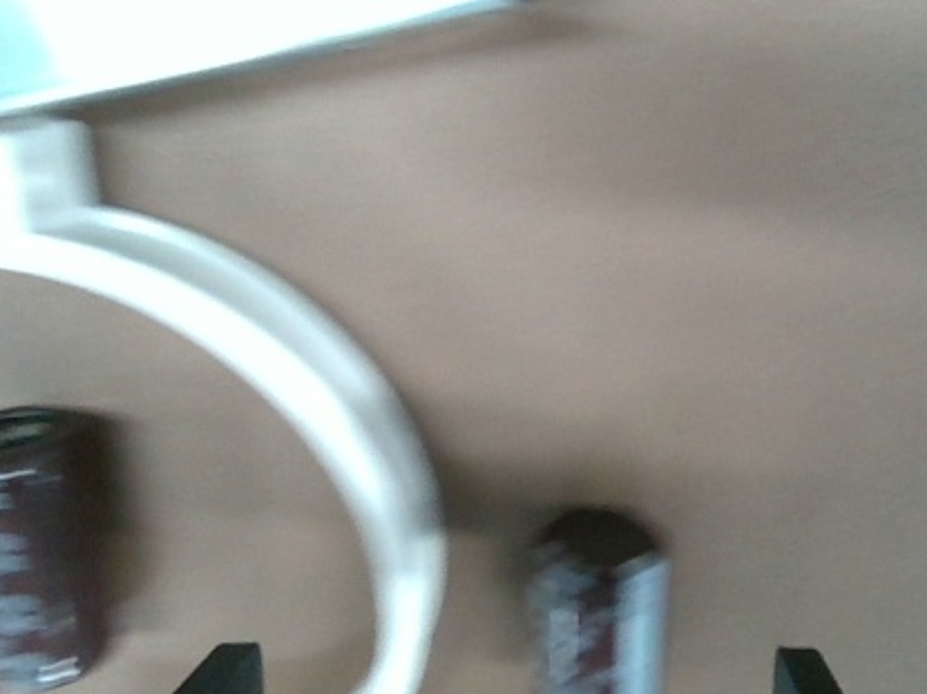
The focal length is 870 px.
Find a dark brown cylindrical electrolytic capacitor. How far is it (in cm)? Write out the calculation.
Pixel: (601, 570)
Opposite edges: (535, 623), (664, 630)
Span in pixels = √((664 − 535)² + (630 − 623)²) = 129 px
True span ≈ 2.9 cm
Distance = focal length × true span / span in pixels = 870 × 2.9 / 129 = 19.6 cm
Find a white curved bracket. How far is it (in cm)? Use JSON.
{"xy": [36, 222], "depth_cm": 16.9}
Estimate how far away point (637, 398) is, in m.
0.198
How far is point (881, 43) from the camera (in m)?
0.168
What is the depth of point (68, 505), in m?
0.198
